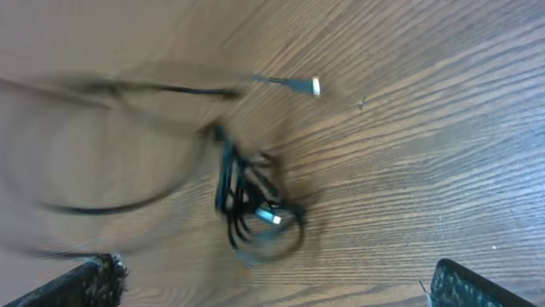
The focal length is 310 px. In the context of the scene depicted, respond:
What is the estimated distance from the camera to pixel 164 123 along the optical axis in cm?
65.5

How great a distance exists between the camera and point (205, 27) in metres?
0.573

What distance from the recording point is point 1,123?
0.858m

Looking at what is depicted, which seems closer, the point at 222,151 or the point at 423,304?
the point at 423,304

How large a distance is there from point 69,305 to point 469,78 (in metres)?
0.259

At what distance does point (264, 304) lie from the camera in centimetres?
35.0

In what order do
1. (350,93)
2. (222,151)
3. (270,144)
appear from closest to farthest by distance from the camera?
(350,93) < (270,144) < (222,151)

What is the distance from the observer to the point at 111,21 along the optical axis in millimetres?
674

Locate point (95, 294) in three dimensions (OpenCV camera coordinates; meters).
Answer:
(-0.044, 0.035, 0.078)

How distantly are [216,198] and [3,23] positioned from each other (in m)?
0.618

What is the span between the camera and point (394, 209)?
9.95 inches

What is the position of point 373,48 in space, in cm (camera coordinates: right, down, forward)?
(9.5, -9.8, 29.1)

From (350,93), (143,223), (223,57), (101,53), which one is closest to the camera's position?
(350,93)

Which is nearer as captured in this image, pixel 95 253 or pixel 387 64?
pixel 387 64

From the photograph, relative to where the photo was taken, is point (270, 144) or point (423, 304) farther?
point (270, 144)

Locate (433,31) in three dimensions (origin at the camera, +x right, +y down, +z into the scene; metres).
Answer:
(0.130, -0.099, 0.249)

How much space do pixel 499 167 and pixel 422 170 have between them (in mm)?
51

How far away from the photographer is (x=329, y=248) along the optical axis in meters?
0.295

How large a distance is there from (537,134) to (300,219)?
211 millimetres

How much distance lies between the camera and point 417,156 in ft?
0.802

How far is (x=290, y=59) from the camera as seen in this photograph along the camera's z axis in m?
0.380

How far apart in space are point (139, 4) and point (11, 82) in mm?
504

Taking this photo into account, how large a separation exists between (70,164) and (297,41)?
2.801ft
